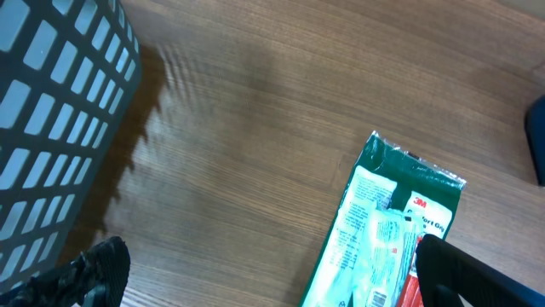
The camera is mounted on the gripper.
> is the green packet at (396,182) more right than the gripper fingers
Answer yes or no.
Yes
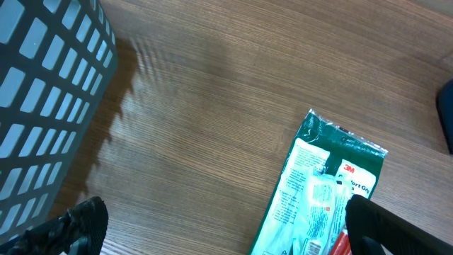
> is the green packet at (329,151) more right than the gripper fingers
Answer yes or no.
Yes
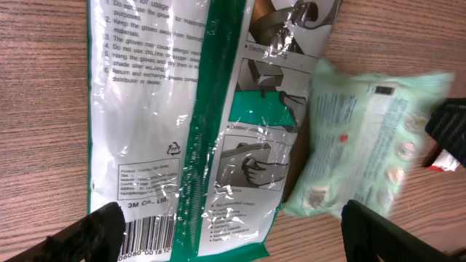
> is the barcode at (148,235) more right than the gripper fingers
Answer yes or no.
No
